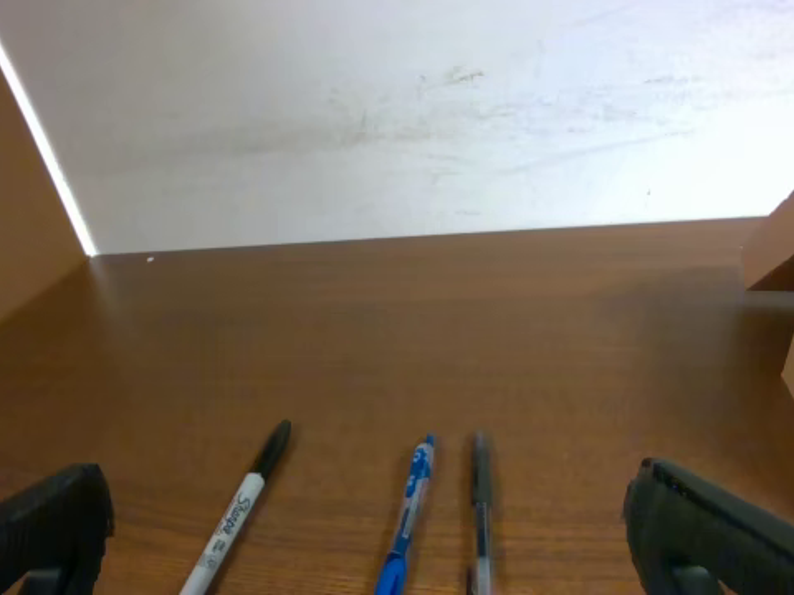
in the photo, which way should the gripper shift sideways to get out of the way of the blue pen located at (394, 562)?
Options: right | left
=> left
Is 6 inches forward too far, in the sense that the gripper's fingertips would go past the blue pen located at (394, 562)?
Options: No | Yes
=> Yes
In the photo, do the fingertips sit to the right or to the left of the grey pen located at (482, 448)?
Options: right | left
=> left
